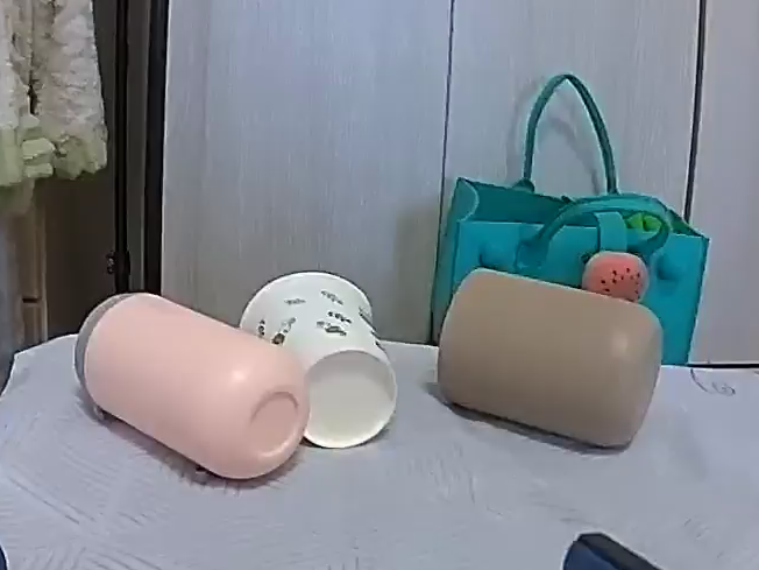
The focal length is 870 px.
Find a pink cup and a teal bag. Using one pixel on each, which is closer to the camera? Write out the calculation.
Pink cup: pixel (222, 399), depth: about 35.7 cm
Teal bag: pixel (513, 230), depth: about 88.3 cm
Comparison: 35.7 < 88.3
Closer to the camera: pink cup
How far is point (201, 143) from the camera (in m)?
1.044
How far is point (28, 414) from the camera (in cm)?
42.4
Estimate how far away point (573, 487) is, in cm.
38.3
